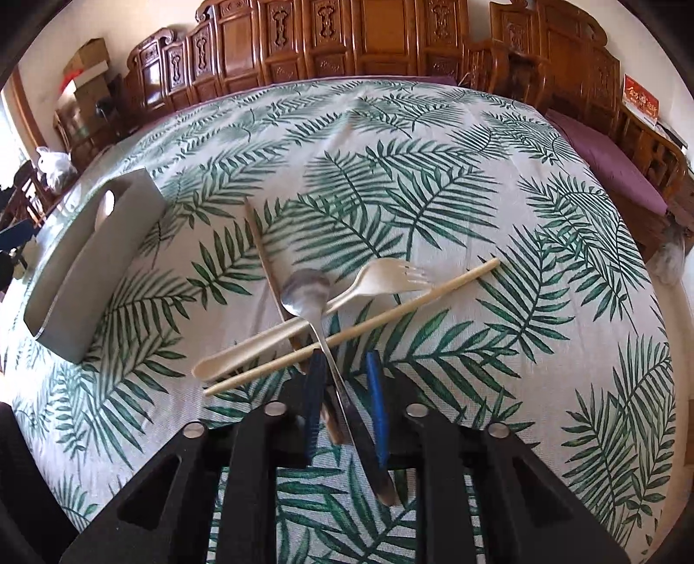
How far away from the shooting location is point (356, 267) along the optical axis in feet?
0.544

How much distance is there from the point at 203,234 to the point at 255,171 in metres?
0.092

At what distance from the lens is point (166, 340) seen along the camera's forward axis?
0.492ft

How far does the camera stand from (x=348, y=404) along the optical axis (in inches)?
4.74

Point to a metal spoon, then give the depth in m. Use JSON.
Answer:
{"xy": [312, 299], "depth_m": 0.142}

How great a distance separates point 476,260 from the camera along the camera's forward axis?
0.160 m

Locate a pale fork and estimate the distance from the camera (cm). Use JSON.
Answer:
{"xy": [382, 277], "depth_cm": 13.5}

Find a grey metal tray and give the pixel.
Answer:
[87,264]

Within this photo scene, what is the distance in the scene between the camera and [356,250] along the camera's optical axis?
17.3 centimetres

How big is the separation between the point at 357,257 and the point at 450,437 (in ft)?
0.413

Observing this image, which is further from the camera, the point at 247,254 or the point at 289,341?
the point at 247,254

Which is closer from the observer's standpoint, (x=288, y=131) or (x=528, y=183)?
(x=528, y=183)

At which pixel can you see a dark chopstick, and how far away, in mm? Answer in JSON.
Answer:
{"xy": [264, 256], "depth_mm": 175}

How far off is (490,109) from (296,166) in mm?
357

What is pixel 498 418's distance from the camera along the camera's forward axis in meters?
0.108

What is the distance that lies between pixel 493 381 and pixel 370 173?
19.0cm

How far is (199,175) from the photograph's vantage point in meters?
0.261

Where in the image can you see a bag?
(54, 167)

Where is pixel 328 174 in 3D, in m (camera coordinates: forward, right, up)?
(0.224, -0.015, 0.107)

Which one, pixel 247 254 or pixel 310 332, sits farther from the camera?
pixel 247 254

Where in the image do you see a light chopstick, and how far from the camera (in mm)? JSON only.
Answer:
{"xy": [390, 314], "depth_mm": 142}

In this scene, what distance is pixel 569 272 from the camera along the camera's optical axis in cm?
14.8

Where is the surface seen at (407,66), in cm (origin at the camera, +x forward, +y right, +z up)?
(78.5, 25.7, 93.5)
